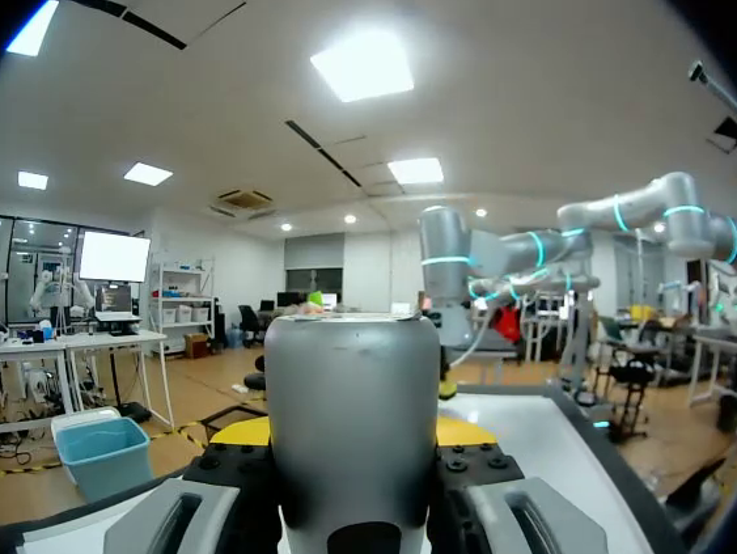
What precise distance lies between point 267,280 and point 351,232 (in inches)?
85.18

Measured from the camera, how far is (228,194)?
3.744 metres

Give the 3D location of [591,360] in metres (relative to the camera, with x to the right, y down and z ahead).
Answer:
(2.975, 1.023, 2.674)

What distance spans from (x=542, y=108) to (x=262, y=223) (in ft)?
15.953

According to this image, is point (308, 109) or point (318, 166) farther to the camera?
point (318, 166)

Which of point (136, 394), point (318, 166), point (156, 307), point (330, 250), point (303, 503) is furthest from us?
point (330, 250)

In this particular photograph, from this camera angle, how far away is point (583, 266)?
1738 mm

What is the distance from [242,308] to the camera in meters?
5.173

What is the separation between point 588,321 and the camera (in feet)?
5.470

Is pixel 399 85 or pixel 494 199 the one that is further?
pixel 494 199

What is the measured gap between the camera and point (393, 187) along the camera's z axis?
150.84 inches

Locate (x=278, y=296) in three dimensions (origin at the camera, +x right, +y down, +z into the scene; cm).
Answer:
(-201.7, 42.3, 596.7)

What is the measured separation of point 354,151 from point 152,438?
3.262 m

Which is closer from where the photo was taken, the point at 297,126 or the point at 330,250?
the point at 297,126

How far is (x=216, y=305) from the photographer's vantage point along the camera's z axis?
15.298 feet

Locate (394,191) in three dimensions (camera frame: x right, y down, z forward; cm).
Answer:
(39.0, -126.4, 396.9)

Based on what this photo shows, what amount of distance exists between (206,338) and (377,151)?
12.620ft

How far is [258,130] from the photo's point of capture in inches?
89.55

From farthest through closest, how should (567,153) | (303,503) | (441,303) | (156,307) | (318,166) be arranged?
1. (156,307)
2. (318,166)
3. (567,153)
4. (441,303)
5. (303,503)

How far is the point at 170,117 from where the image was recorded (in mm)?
1745

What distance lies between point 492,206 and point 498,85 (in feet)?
8.512

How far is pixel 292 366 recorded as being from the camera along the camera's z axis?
0.218 feet

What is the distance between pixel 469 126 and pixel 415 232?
296.4 centimetres
